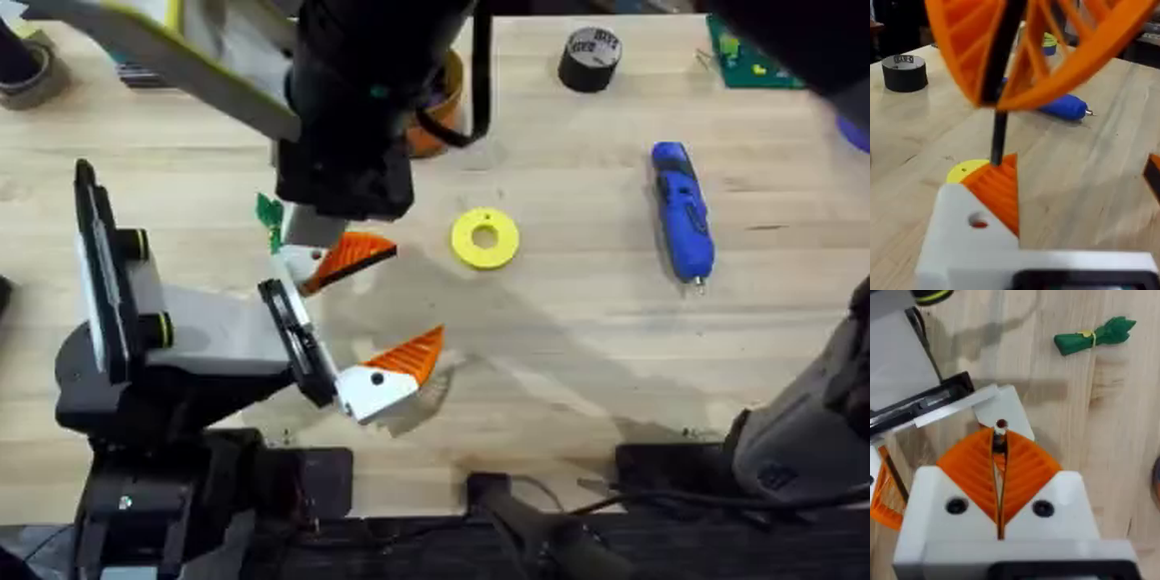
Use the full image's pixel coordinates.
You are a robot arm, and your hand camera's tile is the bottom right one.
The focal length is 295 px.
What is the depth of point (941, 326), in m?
0.41
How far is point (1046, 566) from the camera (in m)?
0.10
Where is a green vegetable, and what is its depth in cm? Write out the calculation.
Location: (1096, 336)
Edge pixels: (1057, 348), (1135, 324)
Apparent size = √((1135 − 1057)² + (348 − 324)²) = 82 px
Real size ≈ 10.3 cm
Depth = focal length × real size / apparent size = 295 × 10.3 / 82 = 37.1 cm
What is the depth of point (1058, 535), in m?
0.11
